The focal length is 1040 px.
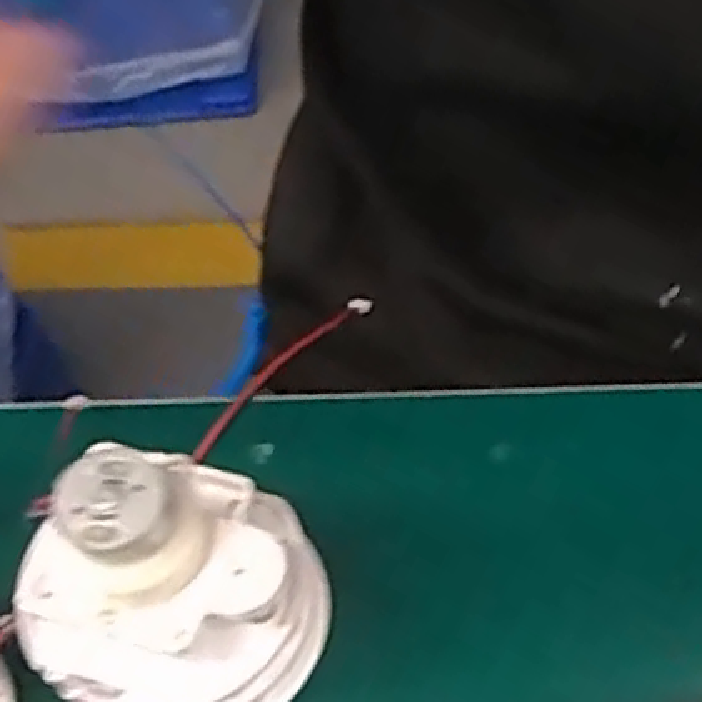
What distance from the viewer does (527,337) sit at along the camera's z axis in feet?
1.134

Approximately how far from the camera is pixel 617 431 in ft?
1.012

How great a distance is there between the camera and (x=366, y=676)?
27.6 centimetres

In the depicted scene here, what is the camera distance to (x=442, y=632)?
28.1cm

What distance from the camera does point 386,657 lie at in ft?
0.913

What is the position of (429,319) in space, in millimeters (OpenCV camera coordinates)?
(28, -10, 362)

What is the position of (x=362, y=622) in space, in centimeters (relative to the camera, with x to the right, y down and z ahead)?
(0.3, 7.7, 28.5)

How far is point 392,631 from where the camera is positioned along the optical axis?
282mm

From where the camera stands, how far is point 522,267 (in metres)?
0.321

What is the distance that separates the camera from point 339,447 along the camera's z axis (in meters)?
0.317

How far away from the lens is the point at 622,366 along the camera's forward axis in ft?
1.114
